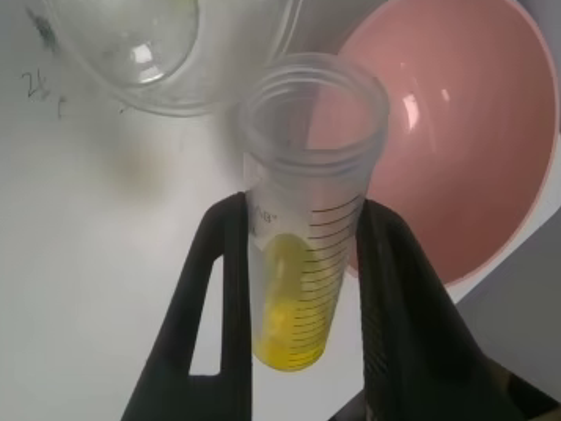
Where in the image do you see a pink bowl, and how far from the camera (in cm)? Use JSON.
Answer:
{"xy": [451, 124], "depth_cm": 30.9}

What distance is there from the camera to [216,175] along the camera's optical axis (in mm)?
283

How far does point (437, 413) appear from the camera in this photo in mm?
73

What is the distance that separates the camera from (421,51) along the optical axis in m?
0.282

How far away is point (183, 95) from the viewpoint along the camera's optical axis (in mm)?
265

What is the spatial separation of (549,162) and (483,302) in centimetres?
42.6

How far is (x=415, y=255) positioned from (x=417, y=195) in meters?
0.224

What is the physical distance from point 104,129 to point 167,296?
0.099 metres

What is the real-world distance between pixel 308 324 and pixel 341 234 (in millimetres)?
37

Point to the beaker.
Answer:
[153,14]

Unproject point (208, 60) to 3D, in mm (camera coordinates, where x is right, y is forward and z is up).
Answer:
(-37, 266, 77)

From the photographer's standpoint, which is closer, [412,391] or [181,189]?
[412,391]

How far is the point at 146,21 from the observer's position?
247mm

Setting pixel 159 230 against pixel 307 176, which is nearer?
pixel 307 176

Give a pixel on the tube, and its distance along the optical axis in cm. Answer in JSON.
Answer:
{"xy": [302, 266], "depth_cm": 12.9}

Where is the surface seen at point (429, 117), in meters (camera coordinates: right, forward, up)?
(0.088, 0.309, 0.055)

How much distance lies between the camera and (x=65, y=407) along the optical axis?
10.94 inches

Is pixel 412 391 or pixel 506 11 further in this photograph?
pixel 506 11

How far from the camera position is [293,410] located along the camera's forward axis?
1.139ft

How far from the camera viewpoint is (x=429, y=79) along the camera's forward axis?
0.974 feet
